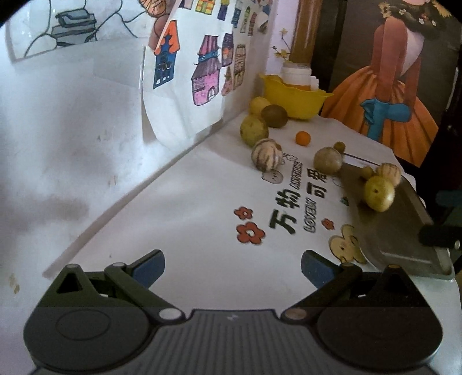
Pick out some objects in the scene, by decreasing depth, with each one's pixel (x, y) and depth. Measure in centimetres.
1. yellow plastic basket: [299, 103]; 49.7 cm
2. beige round fruit: [257, 104]; 48.9 cm
3. brown kiwi: [274, 116]; 45.4 cm
4. beige round fruit: [340, 146]; 41.9 cm
5. small orange fruit: [302, 138]; 41.3 cm
6. yellow-green round fruit: [253, 129]; 35.2 cm
7. beige round fruit: [367, 172]; 34.8 cm
8. beige round fruit: [327, 160]; 32.4 cm
9. beige round fruit: [390, 171]; 31.7 cm
10. striped cream gourd: [267, 154]; 29.8 cm
11. beige round fruit: [379, 193]; 25.3 cm
12. paper with house drawings: [201, 57]; 24.4 cm
13. metal tray: [389, 236]; 24.3 cm

